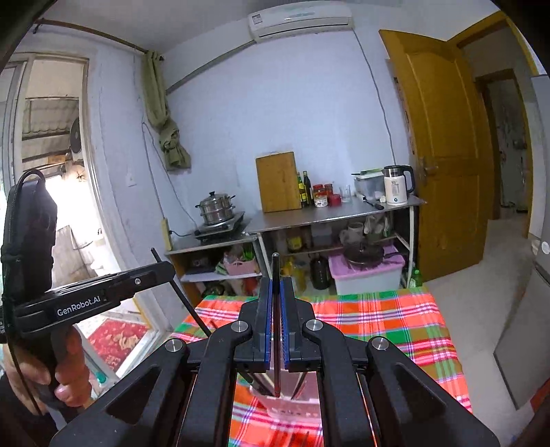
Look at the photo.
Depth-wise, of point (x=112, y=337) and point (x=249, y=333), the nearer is point (x=249, y=333).
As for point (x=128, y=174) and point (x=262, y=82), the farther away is point (x=262, y=82).
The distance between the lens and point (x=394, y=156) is 1.44 m.
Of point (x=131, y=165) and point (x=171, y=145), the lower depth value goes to point (x=131, y=165).
